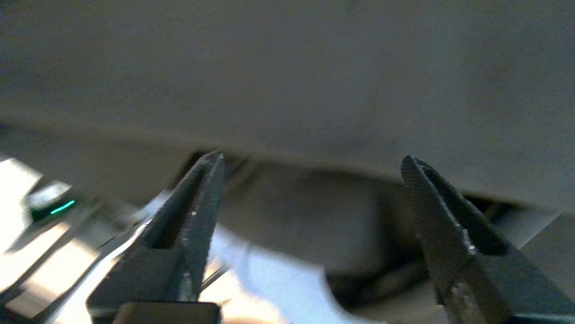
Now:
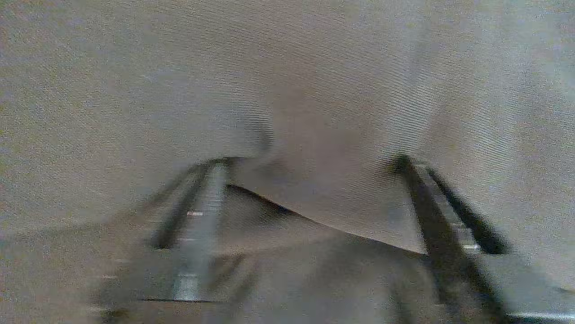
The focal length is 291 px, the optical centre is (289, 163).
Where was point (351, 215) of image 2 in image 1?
[324, 114]
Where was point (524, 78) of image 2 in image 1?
out of view
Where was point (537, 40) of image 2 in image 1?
out of view
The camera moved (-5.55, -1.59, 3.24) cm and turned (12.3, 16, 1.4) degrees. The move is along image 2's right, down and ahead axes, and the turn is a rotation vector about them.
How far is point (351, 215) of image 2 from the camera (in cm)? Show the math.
Same point in image 1: (324, 114)
Lens distortion: small
Without the rotation = (324, 114) rotated by (-12.3, -16, -1.4) degrees = (241, 177)
Disparity in x = 241 − 351 = -110 px
Pixels from centre = 241 − 289 = -48 px
Depth = (focal length × move right − pixels from centre × move ahead) ÷ disparity = (291 × (-5.55) − (-48) × 3.24) ÷ (-110) = (-1615.05 − (-155.52)) ÷ (-110) = -1459.53 ÷ (-110) = 13.3 cm
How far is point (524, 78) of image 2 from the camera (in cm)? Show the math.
Same point in image 1: out of view, so can't triangulate
Depth ≈ 12.7 cm
